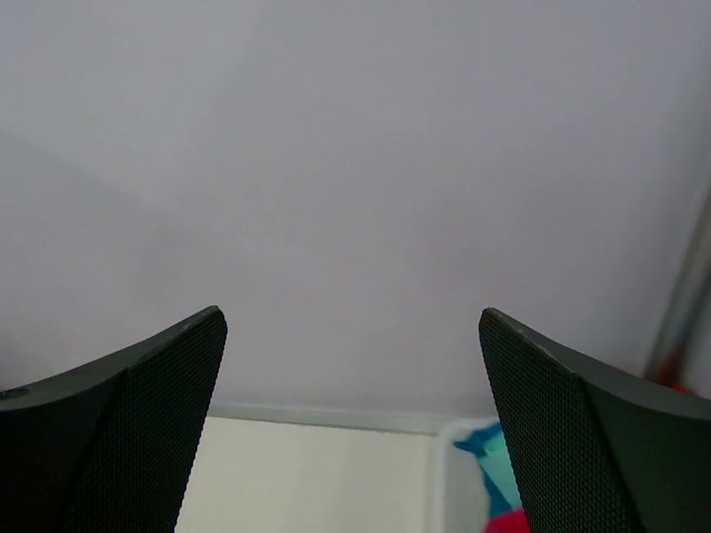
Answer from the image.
Q1. Give the 3D distance separating point (x=663, y=503) and point (x=144, y=331). (in mm) Just the number.
A1. 698

Q2. does the camera sit more than 240 mm from point (x=669, y=180)
(Y/N)
A2. Y

Q3. Give me the range from the camera to point (x=144, y=331). (in mm) Just the number.
A3. 654

Q4. Tell me how far into the scene point (x=663, y=503) sits, measured from the camera. (in mm) Just the number.
A4. 64

Q5. How far is point (x=289, y=213) from where the picture was taken (mm)? Just the number.
A5. 466

Q6. Tell me which of point (x=324, y=436) and point (x=617, y=501) sits nearer to the lens.
A6. point (x=617, y=501)

Q7. distance from camera to point (x=276, y=374) (mm)? Just the number.
A7. 656

Q8. How far off is point (x=289, y=213) from point (x=324, y=436) (mm)? Just the number.
A8. 383

